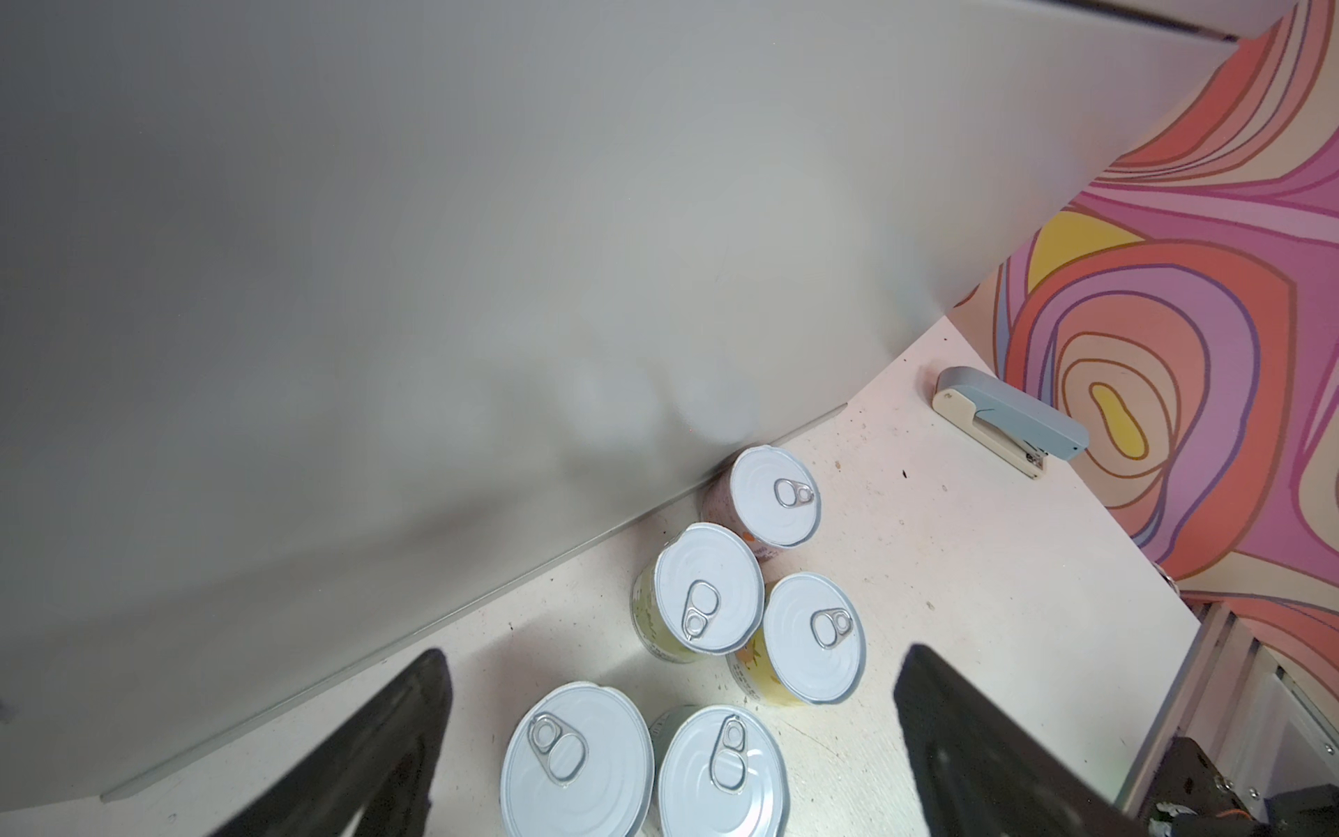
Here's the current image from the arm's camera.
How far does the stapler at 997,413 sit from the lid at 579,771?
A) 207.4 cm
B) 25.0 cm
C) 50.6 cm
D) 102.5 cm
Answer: C) 50.6 cm
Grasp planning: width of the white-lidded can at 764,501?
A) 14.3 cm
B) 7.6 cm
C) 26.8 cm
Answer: B) 7.6 cm
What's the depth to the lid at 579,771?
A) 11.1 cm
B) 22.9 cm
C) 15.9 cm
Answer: B) 22.9 cm
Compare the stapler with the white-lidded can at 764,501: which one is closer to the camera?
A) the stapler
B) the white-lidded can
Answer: B) the white-lidded can
